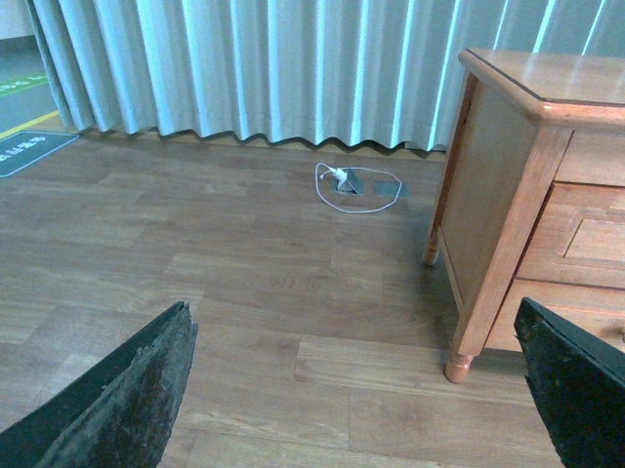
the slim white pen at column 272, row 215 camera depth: Slim white pen not visible.
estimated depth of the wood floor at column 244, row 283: 95 centimeters.
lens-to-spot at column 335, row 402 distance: 68 centimeters.
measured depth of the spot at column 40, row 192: 128 centimeters.
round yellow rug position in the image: Not in view.
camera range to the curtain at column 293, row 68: 151 centimeters.
